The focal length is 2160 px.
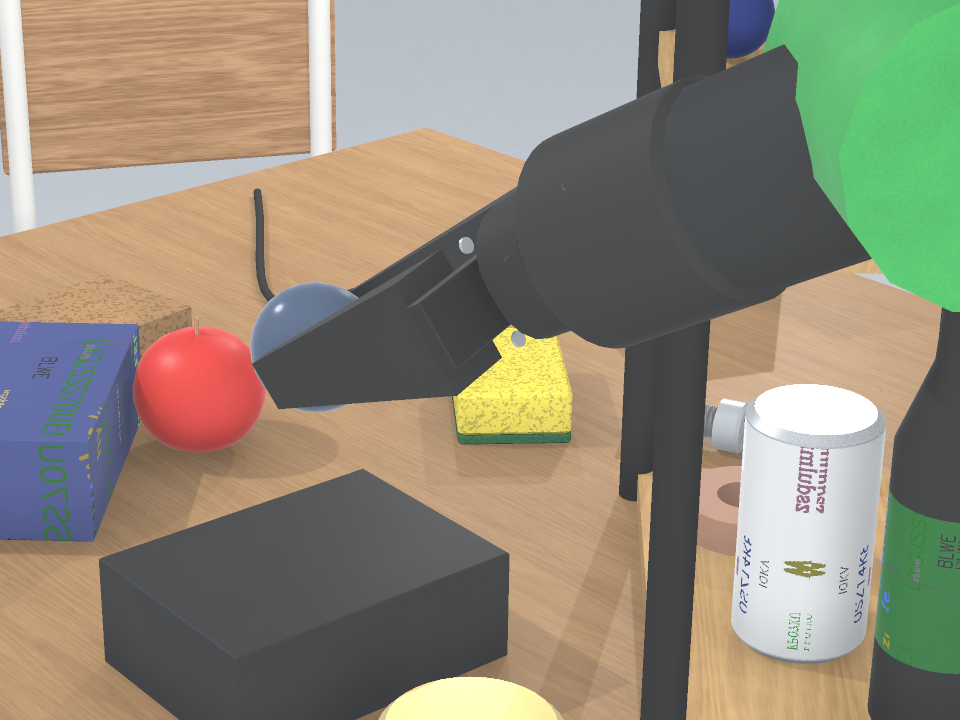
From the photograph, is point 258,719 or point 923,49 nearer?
point 923,49

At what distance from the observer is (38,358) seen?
4.126 ft

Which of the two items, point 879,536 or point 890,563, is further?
point 879,536

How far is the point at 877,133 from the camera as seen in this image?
0.492 m

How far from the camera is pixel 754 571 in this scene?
40.62 inches

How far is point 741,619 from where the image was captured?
3.443ft

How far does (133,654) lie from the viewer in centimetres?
104.0

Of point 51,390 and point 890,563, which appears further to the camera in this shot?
point 51,390

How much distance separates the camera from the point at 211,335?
49.89 inches

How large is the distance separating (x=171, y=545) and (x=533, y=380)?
32.2 centimetres

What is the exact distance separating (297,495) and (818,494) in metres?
0.272

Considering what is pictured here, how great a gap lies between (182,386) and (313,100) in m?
1.534

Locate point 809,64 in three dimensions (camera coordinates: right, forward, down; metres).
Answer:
(0.081, 0.529, -0.072)

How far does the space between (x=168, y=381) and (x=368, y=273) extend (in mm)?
340

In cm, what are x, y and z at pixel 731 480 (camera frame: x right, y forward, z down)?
(13.7, 118.0, 6.6)

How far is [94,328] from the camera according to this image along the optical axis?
130.1 centimetres

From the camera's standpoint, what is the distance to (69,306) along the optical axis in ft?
4.701

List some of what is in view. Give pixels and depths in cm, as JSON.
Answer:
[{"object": "can", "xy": [807, 522], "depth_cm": 100.7}]
